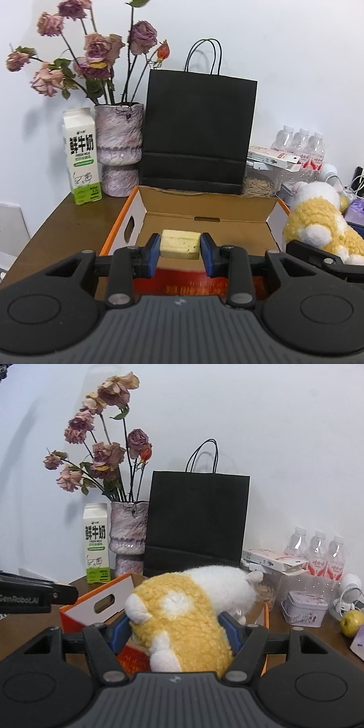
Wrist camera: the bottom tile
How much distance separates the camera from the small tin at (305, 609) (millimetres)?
418 millimetres

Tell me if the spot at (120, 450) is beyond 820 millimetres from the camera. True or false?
false

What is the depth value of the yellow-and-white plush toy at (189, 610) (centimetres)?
11.7 centimetres

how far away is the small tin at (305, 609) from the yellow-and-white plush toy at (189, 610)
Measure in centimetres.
43.3 centimetres

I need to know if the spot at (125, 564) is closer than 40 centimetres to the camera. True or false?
false

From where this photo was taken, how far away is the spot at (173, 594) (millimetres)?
124 millimetres

